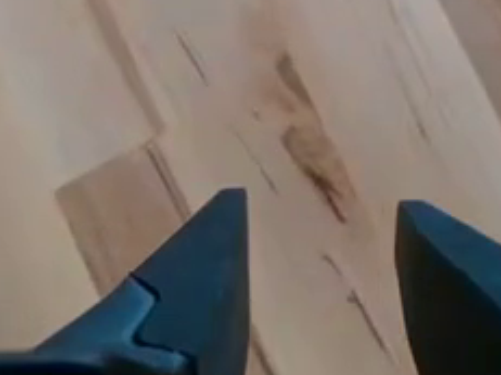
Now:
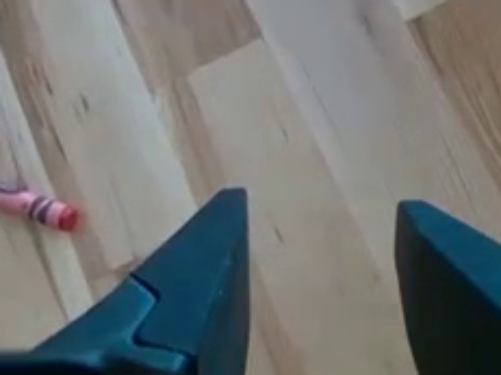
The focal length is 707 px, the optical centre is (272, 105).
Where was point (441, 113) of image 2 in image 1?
out of view
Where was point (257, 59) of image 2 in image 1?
out of view
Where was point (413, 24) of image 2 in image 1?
out of view
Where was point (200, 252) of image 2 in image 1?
on the gripper
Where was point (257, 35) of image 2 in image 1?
out of view
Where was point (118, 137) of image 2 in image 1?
out of view
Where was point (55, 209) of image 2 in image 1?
out of view
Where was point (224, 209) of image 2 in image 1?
on the gripper
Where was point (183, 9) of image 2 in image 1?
out of view
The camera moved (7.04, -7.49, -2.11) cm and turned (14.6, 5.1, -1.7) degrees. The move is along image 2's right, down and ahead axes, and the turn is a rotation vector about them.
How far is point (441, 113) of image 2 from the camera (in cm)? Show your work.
Same point in image 1: out of view, so can't triangulate
Depth by eye ~ 22.6 cm
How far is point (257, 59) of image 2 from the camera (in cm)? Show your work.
Same point in image 1: out of view, so can't triangulate
Depth by eye ~ 24.1 cm
